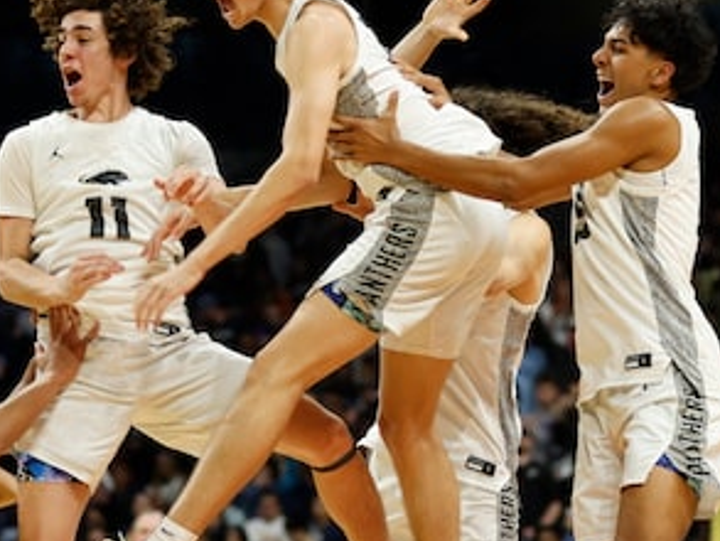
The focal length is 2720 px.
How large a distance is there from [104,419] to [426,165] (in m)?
1.73

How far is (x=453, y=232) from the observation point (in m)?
8.12

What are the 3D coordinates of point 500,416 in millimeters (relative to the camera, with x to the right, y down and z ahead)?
(469, 489, 9081)

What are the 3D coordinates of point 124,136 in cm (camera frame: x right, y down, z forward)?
(-79, -45, 910)

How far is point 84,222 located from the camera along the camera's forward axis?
9.00m

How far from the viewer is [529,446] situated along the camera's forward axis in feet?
67.5

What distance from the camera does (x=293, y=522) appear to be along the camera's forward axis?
21.2 m

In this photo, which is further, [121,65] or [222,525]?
[222,525]

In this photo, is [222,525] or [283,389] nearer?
[283,389]

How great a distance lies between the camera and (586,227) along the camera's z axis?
27.8 ft

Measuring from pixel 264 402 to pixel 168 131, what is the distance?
4.78ft

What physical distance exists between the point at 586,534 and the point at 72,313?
1.79 metres

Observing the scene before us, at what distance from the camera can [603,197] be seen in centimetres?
843

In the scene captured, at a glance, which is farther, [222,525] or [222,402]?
[222,525]

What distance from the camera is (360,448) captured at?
892cm

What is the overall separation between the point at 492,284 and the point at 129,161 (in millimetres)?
1344

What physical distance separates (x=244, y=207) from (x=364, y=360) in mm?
16861

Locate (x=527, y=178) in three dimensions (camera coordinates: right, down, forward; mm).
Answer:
(485, -267, 7903)

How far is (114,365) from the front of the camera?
29.4 ft

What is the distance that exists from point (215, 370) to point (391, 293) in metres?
1.09

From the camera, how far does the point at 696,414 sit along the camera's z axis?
830 cm
